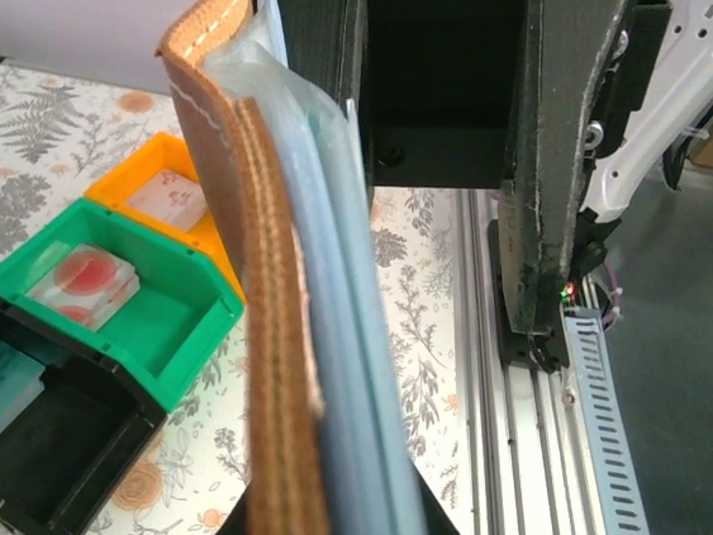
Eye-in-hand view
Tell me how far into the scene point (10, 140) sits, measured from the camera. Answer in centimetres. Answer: 63.1cm
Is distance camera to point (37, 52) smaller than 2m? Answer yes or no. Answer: Yes
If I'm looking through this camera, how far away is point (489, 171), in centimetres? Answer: 15.1cm
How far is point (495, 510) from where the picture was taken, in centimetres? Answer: 46.9cm
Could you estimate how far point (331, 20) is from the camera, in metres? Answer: 0.100m
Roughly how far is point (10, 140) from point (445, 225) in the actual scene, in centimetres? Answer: 53.4cm
